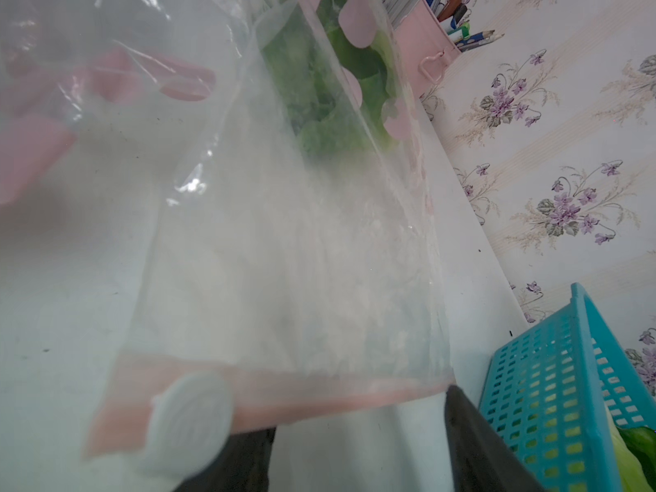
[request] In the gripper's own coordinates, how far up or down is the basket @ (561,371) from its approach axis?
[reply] down: 7.7cm
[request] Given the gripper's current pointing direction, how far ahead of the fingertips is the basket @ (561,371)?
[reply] about 7.8cm
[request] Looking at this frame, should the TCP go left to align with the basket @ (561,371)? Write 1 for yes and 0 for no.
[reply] 0
